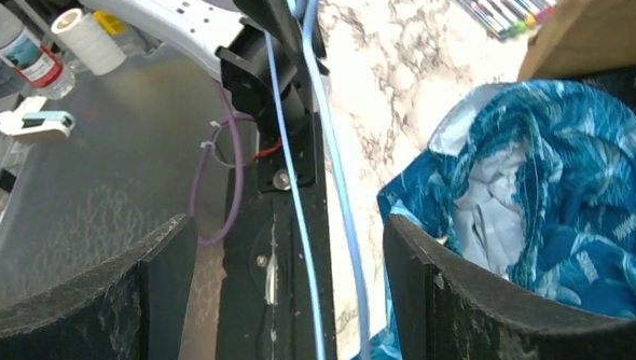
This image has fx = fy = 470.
> By how much does the camera's distance to point (415, 108) exceed its distance to point (536, 176)? A rough figure will do.
The distance from the camera to point (415, 108) exceeds that to point (536, 176) by 17 centimeters.
> what depth is point (443, 218) at
A rough figure will do.
Point (443, 218) lies at roughly 39 centimeters from the camera.
> farther from camera: point (480, 109) or point (411, 29)?
Measured from the camera, the farther of point (480, 109) and point (411, 29) is point (411, 29).
